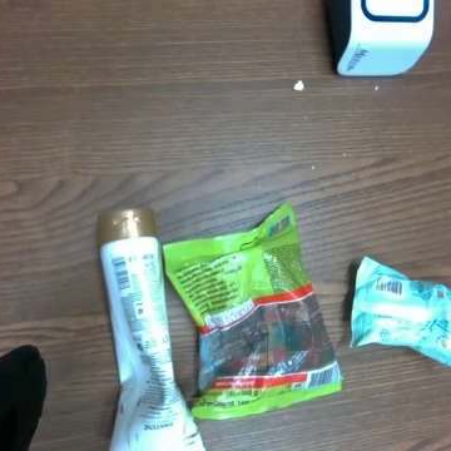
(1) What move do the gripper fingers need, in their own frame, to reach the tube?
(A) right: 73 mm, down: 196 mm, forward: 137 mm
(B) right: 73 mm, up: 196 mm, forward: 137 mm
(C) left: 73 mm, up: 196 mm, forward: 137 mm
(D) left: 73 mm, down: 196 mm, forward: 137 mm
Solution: D
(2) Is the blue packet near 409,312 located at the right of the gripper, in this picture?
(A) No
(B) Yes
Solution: B
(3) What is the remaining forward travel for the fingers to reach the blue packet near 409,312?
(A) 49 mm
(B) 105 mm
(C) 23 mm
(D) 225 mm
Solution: D
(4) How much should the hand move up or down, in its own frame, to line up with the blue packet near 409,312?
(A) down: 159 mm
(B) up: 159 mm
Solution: A
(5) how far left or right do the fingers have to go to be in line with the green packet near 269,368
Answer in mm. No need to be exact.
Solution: right: 14 mm
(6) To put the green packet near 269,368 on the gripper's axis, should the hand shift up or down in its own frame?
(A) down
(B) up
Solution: A
